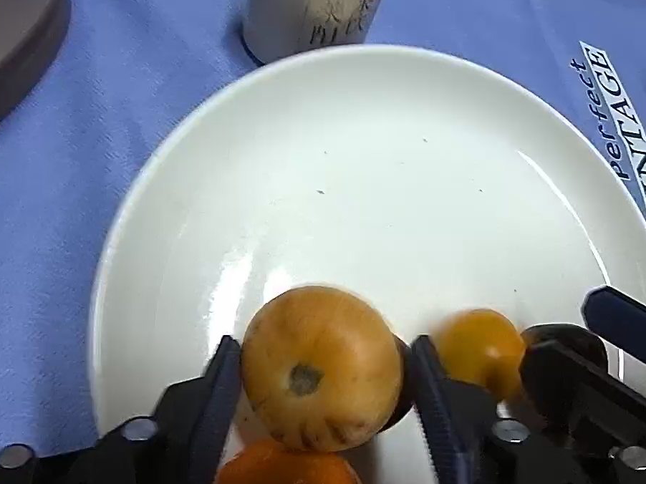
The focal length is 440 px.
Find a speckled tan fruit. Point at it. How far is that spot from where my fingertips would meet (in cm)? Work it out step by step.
Where the fingertips would meet: at (326, 349), depth ~ 13.1 cm
Speckled tan fruit: at (322, 367), depth ~ 10.6 cm
Forward = object depth - fingertip depth = 10.6 - 13.1 = -2.5 cm
Right of the fingertips ~ -0.1 cm
Down from the fingertips ~ -0.2 cm
Distance = sqrt(forward**2 + right**2 + down**2) = sqrt((-2.5)**2 + (-0.1)**2 + (-0.2)**2) = 2.5 cm
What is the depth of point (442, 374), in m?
0.101
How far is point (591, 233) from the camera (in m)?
0.205
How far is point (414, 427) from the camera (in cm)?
16.1
